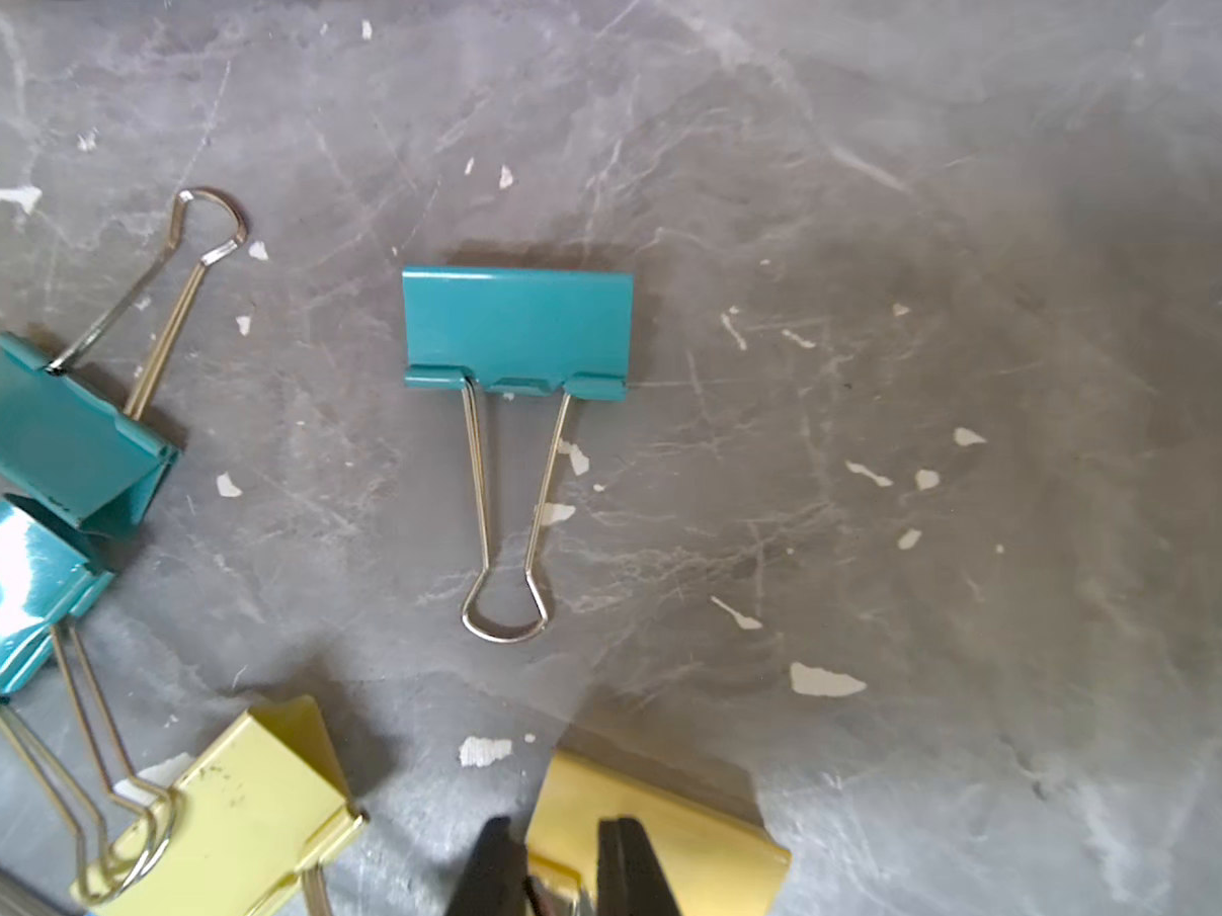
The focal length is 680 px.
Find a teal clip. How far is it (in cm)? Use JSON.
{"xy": [504, 328], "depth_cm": 15.2}
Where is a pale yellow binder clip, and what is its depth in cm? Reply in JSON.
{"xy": [727, 863], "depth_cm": 13.9}
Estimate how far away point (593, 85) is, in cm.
17.0
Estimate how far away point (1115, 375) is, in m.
0.16
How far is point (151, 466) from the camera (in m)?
0.16
